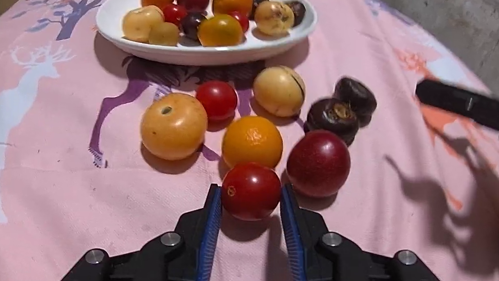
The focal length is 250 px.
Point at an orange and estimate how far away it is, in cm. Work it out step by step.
Location: (252, 138)
Opposite edges: (222, 140), (282, 142)
Span in the image = √((282 − 222)² + (142 − 140)²) = 60 px
Real span ≈ 3.4 cm
Depth = focal length × real span ÷ span in the image = 250 × 3.4 ÷ 60 = 14.2 cm
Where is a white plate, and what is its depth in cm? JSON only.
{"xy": [254, 49], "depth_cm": 19.1}
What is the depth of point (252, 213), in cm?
11.2
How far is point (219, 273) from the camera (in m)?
0.111
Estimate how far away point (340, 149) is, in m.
0.134
